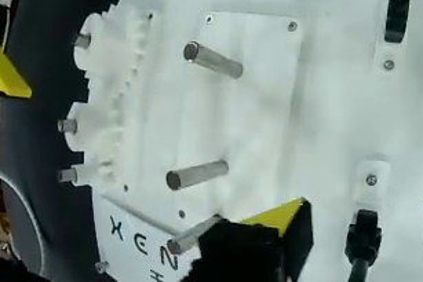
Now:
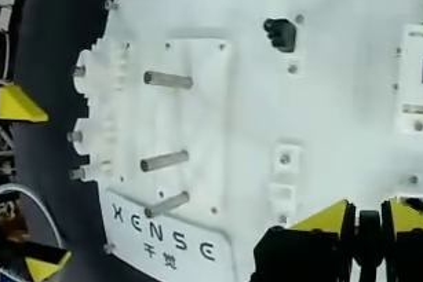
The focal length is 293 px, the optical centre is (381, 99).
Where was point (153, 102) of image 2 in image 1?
[181, 91]
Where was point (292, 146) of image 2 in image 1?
[382, 162]
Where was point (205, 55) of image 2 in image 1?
[266, 36]
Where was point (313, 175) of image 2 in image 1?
[403, 197]
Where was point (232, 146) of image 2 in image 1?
[293, 157]
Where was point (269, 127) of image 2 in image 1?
[350, 135]
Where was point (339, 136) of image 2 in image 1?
out of view
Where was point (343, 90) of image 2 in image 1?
out of view
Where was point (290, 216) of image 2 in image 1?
hidden
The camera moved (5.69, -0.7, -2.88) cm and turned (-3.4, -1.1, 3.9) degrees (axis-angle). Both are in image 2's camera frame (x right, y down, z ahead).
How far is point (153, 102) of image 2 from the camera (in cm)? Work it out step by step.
In image 1: (181, 91)
Lens distortion: too large to triangulate
Depth by eye ≈ 16.8 cm
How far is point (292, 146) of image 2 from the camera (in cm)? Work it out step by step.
In image 1: (382, 162)
Lens distortion: small
With the camera's turn undone = (382, 162) rotated by (3.4, 1.1, -3.9) degrees = (391, 144)
Shift in x = 391 − 292 = 99 px
Pixels from centre = 391 − 381 = 10 px
Depth = (focal length × move right − pixels from centre × move ahead) / shift = (293 × 5.69 − 10 × (-2.88)) / 99 = (1667.17 − (-28.8)) / 99 = 1695.97 / 99 = 17.1 cm
